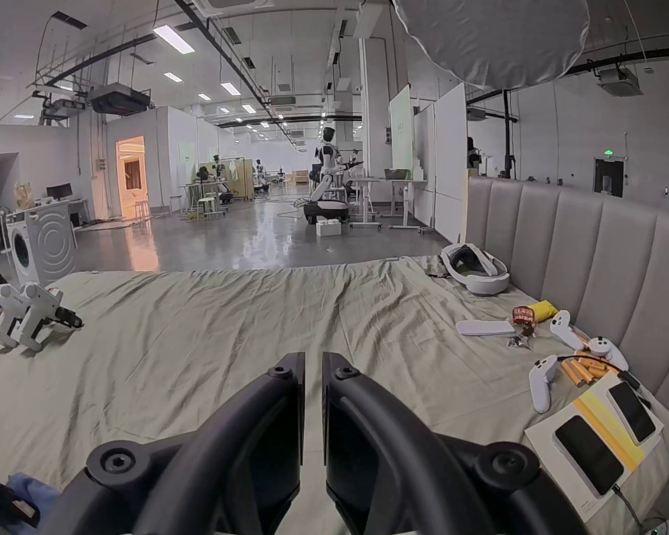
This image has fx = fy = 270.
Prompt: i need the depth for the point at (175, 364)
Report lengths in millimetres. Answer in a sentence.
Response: The z-distance from the camera to the point at (175, 364) is 472 millimetres.

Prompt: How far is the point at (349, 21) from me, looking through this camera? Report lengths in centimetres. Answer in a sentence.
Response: The z-distance from the camera to the point at (349, 21) is 439.9 centimetres.

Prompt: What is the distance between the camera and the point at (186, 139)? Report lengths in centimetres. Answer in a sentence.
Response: From the viewpoint of this photo, the point at (186, 139) is 610.3 centimetres away.

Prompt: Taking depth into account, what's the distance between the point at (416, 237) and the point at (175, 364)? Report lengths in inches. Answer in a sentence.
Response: The estimated distance from the point at (175, 364) to the point at (416, 237) is 131.3 inches.

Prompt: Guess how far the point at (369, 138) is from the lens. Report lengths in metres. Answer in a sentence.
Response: In this image, the depth of the point at (369, 138) is roughly 5.310 metres.

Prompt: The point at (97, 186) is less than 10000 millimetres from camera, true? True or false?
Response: true

